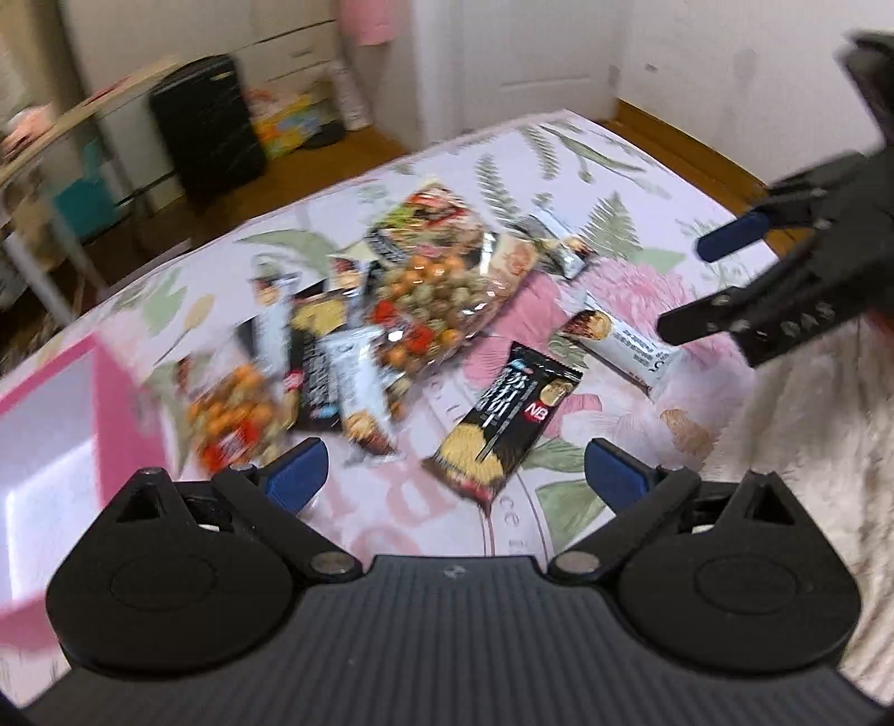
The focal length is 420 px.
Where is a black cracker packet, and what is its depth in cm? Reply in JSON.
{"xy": [503, 416], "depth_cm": 29.6}
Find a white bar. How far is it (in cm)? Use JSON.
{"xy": [623, 347], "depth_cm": 30.8}
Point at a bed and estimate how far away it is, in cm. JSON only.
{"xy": [631, 162], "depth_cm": 53.0}
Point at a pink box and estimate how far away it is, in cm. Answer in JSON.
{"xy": [120, 402], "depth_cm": 25.0}
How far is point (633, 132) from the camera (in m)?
1.61
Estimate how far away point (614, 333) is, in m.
0.31
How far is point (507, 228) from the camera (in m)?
0.45
